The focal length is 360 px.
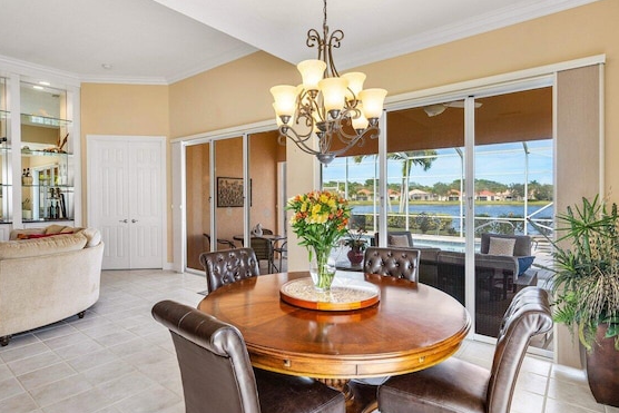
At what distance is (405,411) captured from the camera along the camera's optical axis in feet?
5.44

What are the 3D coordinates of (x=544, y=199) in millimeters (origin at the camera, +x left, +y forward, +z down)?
(-2039, 3133, -60)

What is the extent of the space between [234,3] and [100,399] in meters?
3.17

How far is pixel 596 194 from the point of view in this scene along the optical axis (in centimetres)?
278

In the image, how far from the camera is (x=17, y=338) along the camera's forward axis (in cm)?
346

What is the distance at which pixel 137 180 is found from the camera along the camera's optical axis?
6.42m

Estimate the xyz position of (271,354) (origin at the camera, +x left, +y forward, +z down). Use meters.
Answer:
(0.15, 1.42, 0.58)

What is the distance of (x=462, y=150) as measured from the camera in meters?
3.52

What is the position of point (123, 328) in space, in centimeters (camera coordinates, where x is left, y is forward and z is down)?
(190, 370, 124)

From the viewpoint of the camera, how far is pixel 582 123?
282 centimetres

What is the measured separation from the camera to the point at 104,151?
624 cm

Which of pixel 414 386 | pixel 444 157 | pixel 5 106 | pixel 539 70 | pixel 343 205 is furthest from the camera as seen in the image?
pixel 5 106

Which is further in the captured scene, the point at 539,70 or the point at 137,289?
the point at 137,289

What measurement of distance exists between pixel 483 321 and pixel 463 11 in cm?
286

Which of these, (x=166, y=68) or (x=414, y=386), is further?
(x=166, y=68)

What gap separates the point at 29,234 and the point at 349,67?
4720mm

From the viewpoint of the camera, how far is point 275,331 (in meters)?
1.59

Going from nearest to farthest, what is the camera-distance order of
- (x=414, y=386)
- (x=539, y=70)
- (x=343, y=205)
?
(x=414, y=386), (x=343, y=205), (x=539, y=70)

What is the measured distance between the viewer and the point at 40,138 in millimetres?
5950

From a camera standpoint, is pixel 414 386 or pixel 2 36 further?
pixel 2 36

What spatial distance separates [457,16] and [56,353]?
183 inches

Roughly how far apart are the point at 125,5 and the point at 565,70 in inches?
169

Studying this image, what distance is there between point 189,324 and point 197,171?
5210 mm
